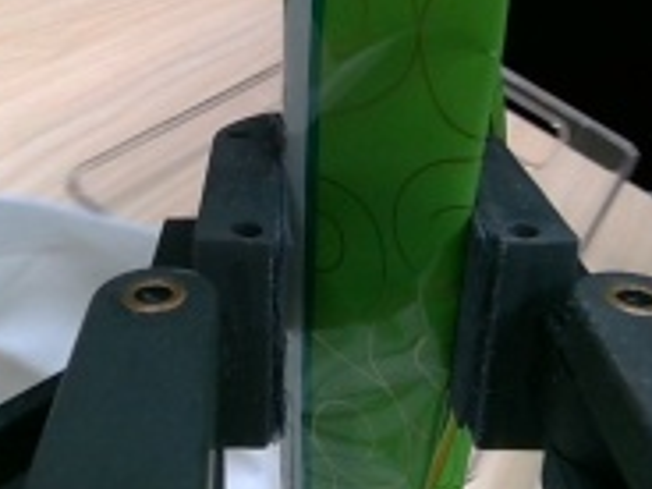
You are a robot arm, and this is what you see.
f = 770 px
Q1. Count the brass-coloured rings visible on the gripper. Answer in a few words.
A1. two rings

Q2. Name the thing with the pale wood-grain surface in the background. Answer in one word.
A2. table

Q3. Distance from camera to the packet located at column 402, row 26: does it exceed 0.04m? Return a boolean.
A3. True

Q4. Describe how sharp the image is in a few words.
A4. soft and slightly blurry

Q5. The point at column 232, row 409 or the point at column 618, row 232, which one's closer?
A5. The point at column 232, row 409

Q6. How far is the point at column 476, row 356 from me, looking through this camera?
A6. 0.089m

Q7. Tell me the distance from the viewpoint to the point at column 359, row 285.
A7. 0.089m

